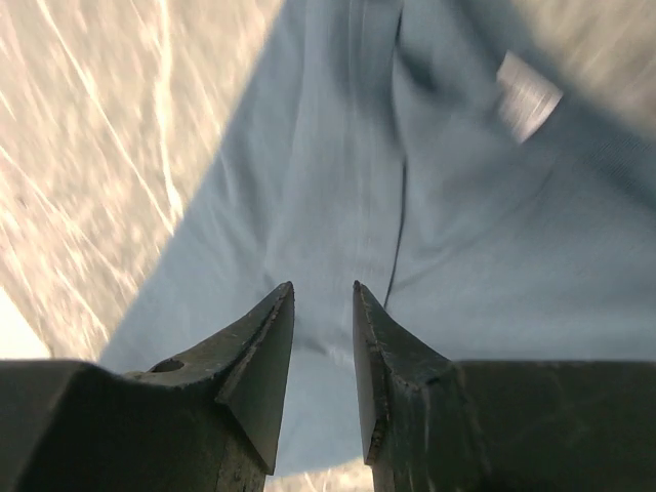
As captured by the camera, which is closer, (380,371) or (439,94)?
(380,371)

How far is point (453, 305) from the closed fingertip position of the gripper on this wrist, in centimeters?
9.2

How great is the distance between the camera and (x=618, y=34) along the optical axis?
140 mm

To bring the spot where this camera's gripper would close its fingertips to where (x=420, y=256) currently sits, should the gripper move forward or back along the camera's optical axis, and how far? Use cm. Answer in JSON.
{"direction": "forward", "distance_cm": 6.2}

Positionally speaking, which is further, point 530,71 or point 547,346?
point 547,346

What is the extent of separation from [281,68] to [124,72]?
0.486 feet

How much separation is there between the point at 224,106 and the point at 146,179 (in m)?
0.12

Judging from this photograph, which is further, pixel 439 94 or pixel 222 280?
pixel 222 280

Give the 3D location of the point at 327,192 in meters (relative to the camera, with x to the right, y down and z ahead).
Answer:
(-0.005, -0.029, 0.228)

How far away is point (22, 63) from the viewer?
1.194 ft

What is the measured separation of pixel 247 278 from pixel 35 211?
0.34 m

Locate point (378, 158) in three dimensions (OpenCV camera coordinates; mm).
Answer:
(21, -43, 204)

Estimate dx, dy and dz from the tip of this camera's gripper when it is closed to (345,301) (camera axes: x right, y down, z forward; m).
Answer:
(0.011, 0.018, 0.102)

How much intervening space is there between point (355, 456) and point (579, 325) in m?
0.20

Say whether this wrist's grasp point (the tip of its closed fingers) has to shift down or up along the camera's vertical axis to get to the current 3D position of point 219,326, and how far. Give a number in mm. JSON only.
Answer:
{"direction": "down", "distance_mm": 49}

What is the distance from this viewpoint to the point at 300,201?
24.1cm

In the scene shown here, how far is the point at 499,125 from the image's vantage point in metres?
0.17

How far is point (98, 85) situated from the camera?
313mm

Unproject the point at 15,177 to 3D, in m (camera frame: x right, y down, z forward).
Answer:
(-0.371, -0.077, 0.461)

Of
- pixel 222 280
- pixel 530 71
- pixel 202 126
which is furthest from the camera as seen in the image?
pixel 222 280

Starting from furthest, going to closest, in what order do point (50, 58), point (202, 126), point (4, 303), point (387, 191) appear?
point (4, 303) → point (50, 58) → point (202, 126) → point (387, 191)

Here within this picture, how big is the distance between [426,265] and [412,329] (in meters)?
0.04

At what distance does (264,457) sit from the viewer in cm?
9.2

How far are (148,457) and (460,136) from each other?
0.17m

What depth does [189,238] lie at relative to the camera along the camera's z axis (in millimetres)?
311

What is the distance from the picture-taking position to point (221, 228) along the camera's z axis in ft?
0.94

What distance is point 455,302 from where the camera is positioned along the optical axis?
210 millimetres
